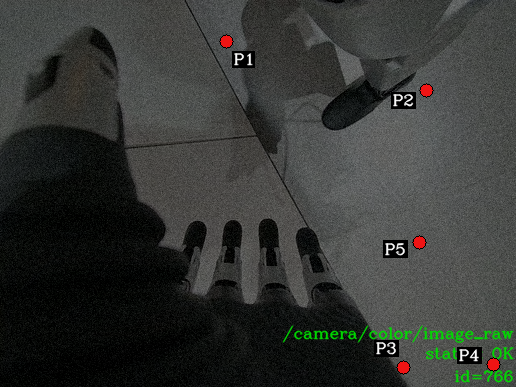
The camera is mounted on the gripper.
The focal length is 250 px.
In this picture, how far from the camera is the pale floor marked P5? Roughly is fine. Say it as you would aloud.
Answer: five hundred seventy-five millimetres
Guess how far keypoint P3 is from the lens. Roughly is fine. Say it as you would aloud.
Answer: six hundred thirty-eight millimetres
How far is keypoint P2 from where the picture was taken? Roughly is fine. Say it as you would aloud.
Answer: five hundred nineteen millimetres
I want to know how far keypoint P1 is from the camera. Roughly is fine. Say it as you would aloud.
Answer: six hundred eight millimetres
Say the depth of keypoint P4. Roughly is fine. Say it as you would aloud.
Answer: five hundred eighty-three millimetres
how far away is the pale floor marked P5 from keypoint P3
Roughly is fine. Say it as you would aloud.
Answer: three hundred twenty-three millimetres
